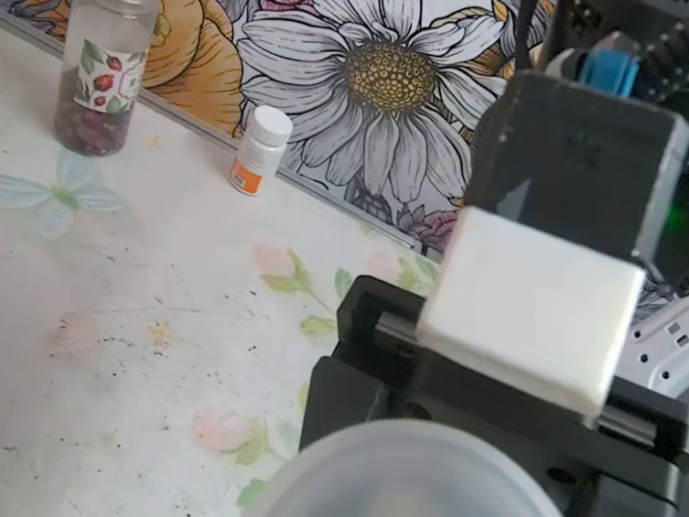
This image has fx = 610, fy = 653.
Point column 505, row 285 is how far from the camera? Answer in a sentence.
Measured from the camera, point column 505, row 285 is 3.7 in away.
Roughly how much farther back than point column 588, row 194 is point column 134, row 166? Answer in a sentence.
The range offset of point column 134, row 166 beyond point column 588, row 194 is 21.2 in.
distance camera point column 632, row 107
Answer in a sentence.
The depth of point column 632, row 107 is 3.8 in.
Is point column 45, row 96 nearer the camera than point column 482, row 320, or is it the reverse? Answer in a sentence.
In the comparison between point column 45, row 96 and point column 482, row 320, the closer to the camera is point column 482, row 320.
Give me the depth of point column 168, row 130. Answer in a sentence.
The range from the camera to point column 168, row 130 is 27.1 in.
